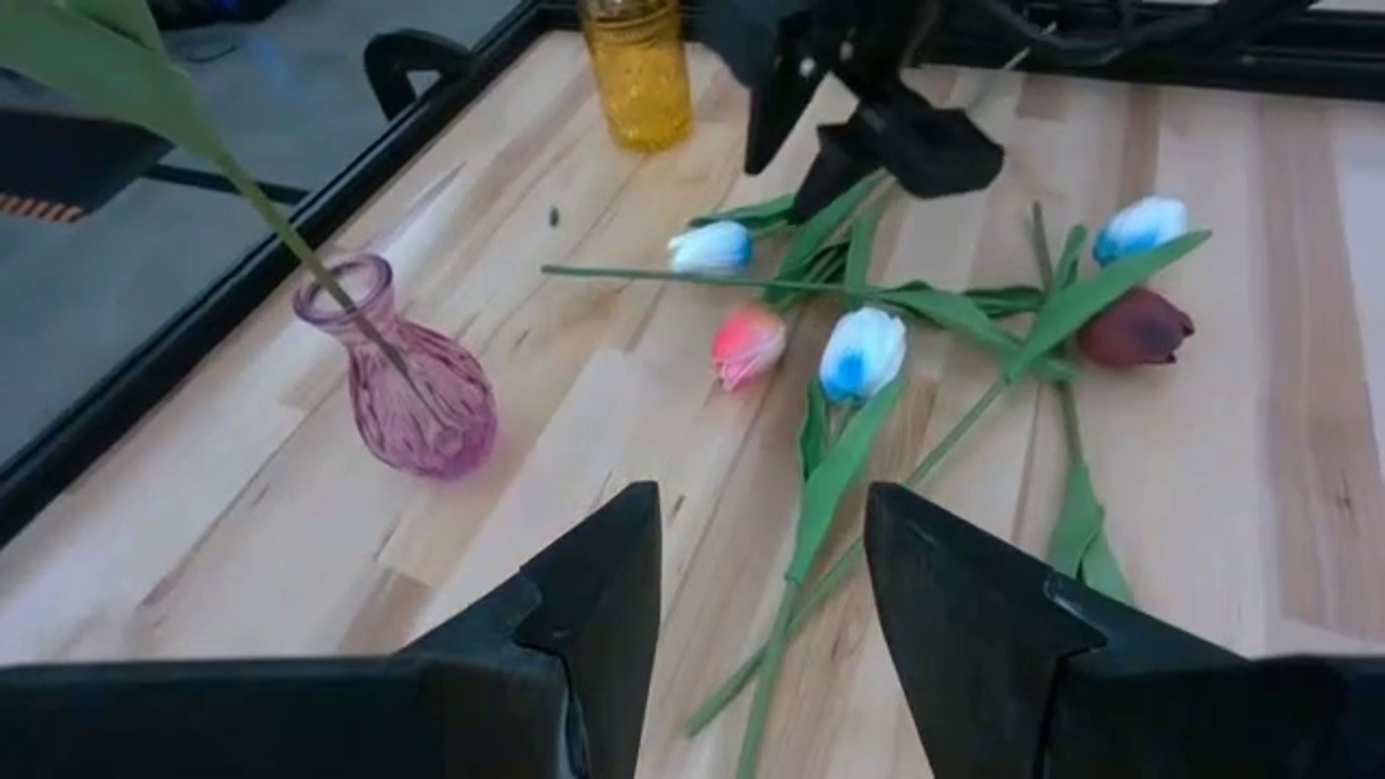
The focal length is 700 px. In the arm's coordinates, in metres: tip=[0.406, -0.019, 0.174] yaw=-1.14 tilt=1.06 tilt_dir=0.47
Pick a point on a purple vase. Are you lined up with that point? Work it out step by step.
Purple vase: pixel (425, 423)
Going straight down, the gripper lands: below the image
Error right in the image ~ -0.138 m
Error up in the image ~ 0.130 m
Image right, in the arm's axes = (cos(yaw), sin(yaw)) = (cos(-1.14), sin(-1.14)) = (0.418, -0.909)
Image up, in the arm's axes = (-sin(yaw), cos(yaw)) = (0.909, 0.418)
Move = error right * image right + error up * image up = -0.138 * (0.418, -0.909) + 0.130 * (0.909, 0.418) = (0.060, 0.180) m
Goal = tip + move = (0.406, -0.019) + (0.060, 0.180) = (0.466, 0.161) m
Length of the move = sqrt(0.060**2 + 0.180**2) = 0.190 m
Lined up (within 0.02 m)? 0.190 >= 0.02, so no
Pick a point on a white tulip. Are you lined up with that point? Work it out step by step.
White tulip: pixel (862, 355)
Going straight down, the gripper lands: below the image
Error right in the image ~ 0.052 m
Error up in the image ~ 0.164 m
Image right, in the arm's axes = (cos(yaw), sin(yaw)) = (cos(-1.14), sin(-1.14)) = (0.418, -0.909)
Image up, in the arm's axes = (-sin(yaw), cos(yaw)) = (0.909, 0.418)
Move = error right * image right + error up * image up = 0.052 * (0.418, -0.909) + 0.164 * (0.909, 0.418) = (0.171, 0.021) m
Goal = tip + move = (0.406, -0.019) + (0.171, 0.021) = (0.577, 0.002) m
Length of the move = sqrt(0.171**2 + 0.021**2) = 0.172 m
Lined up (within 0.02 m)? 0.172 >= 0.02, so no
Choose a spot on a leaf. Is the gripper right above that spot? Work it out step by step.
Leaf: pixel (834, 474)
Going straight down, the gripper lands: below the image
Error right in the image ~ 0.034 m
Error up in the image ~ 0.111 m
Image right, in the arm's axes = (cos(yaw), sin(yaw)) = (cos(-1.14), sin(-1.14)) = (0.418, -0.909)
Image up, in the arm's axes = (-sin(yaw), cos(yaw)) = (0.909, 0.418)
Move = error right * image right + error up * image up = 0.034 * (0.418, -0.909) + 0.111 * (0.909, 0.418) = (0.115, 0.015) m
Goal = tip + move = (0.406, -0.019) + (0.115, 0.015) = (0.521, -0.004) m
Length of the move = sqrt(0.115**2 + 0.015**2) = 0.116 m
Lined up (within 0.02 m)? 0.116 >= 0.02, so no
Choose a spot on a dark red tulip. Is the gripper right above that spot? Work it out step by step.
Dark red tulip: pixel (1132, 336)
Going straight down, the gripper lands: below the image
Error right in the image ~ 0.173 m
Error up in the image ~ 0.165 m
Image right, in the arm's axes = (cos(yaw), sin(yaw)) = (cos(-1.14), sin(-1.14)) = (0.418, -0.909)
Image up, in the arm's axes = (-sin(yaw), cos(yaw)) = (0.909, 0.418)
Move = error right * image right + error up * image up = 0.173 * (0.418, -0.909) + 0.165 * (0.909, 0.418) = (0.222, -0.088) m
Goal = tip + move = (0.406, -0.019) + (0.222, -0.088) = (0.628, -0.107) m
Length of the move = sqrt(0.222**2 + (-0.088)**2) = 0.239 m
Lined up (within 0.02 m)? 0.239 >= 0.02, so no
